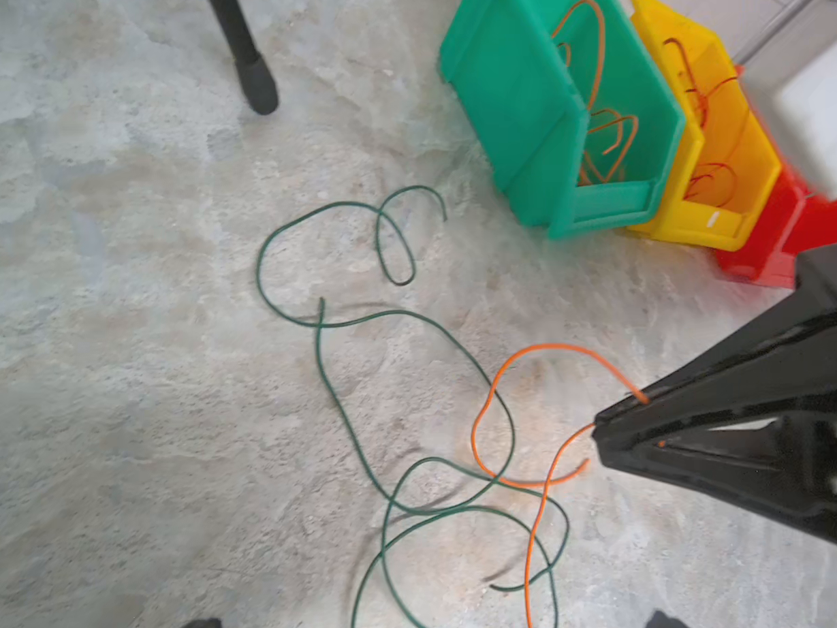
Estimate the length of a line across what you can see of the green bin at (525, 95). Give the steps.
True span ≈ 13.1 cm
Edges: (478, 136), (639, 42)
Span in the image = √((639 - 478)² + (136 - 42)²) = 186 px
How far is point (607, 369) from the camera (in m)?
0.314
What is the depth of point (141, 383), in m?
0.183
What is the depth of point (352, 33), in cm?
30.9
